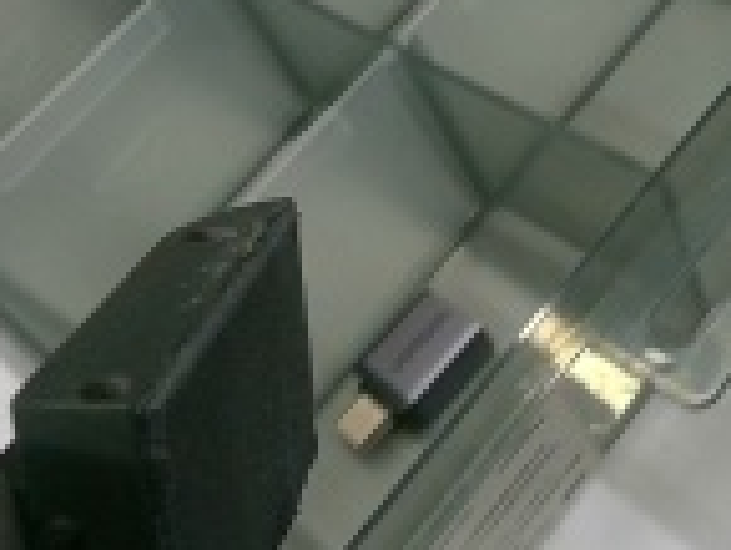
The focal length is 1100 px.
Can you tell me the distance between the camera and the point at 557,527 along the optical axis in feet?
0.515

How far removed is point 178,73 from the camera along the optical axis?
197 millimetres

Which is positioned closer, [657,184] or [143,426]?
[143,426]

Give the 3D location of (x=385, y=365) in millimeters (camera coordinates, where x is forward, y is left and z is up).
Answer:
(174, -4, -14)

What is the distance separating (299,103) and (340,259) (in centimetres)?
5.5

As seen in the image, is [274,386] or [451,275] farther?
[451,275]

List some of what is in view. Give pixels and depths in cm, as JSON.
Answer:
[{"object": "small dark metal-tipped adapter plug", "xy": [410, 375], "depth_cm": 17.1}]

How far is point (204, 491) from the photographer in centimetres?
7.8

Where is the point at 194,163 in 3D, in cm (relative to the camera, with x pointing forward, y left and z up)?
(20.9, 3.0, 2.0)

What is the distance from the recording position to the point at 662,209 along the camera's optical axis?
131 mm

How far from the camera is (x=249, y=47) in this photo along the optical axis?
20.4 cm

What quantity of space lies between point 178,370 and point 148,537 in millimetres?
11

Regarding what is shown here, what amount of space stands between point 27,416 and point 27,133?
12.1 cm

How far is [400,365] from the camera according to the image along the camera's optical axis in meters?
0.173

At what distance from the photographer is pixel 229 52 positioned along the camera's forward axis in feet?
0.662

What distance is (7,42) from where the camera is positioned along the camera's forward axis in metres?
0.229

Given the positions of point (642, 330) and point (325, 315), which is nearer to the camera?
point (642, 330)
